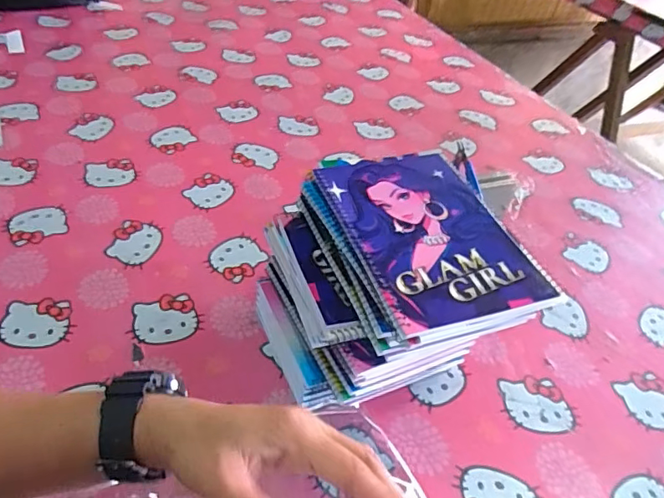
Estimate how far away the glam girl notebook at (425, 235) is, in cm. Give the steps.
Edges: (314, 170), (563, 300)
Real size ≈ 25.6 cm
Size in the image = √((563 - 314)² + (300 - 170)²) = 281 px
Focal length ≈ 520 px
Depth = focal length × real size / size in the image = 520 × 25.6 / 281 = 47.4 cm
